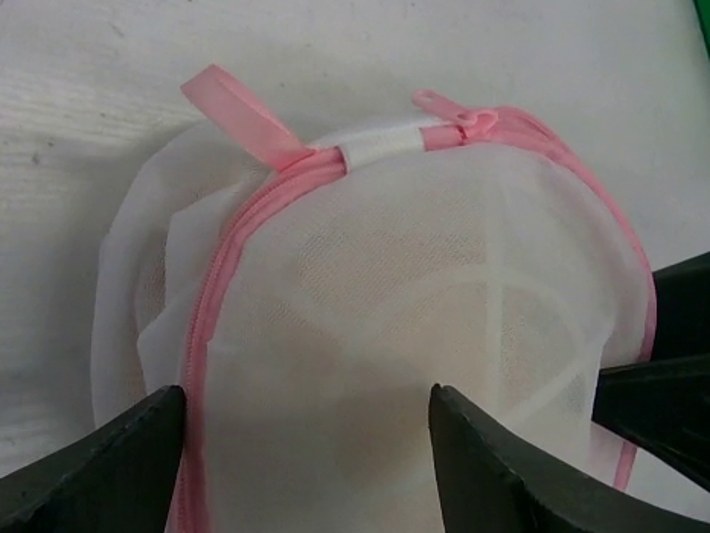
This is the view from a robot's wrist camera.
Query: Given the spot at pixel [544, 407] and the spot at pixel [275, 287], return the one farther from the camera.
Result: The spot at pixel [544, 407]
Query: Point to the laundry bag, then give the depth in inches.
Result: [384, 337], 5.9 inches
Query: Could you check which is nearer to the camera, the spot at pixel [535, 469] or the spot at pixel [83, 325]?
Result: The spot at pixel [535, 469]
